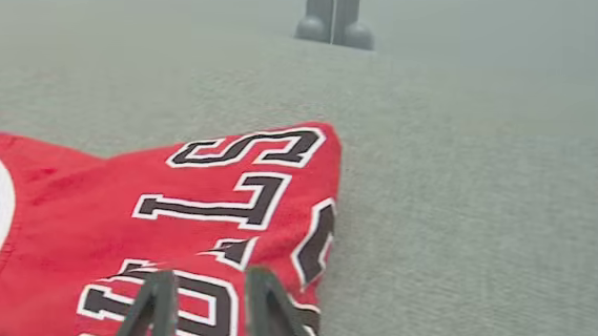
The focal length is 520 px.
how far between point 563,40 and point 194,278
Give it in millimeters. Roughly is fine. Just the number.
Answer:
655
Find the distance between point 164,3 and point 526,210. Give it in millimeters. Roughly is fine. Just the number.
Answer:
705
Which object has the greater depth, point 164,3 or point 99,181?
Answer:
point 164,3
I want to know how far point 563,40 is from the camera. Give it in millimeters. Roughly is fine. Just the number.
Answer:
714
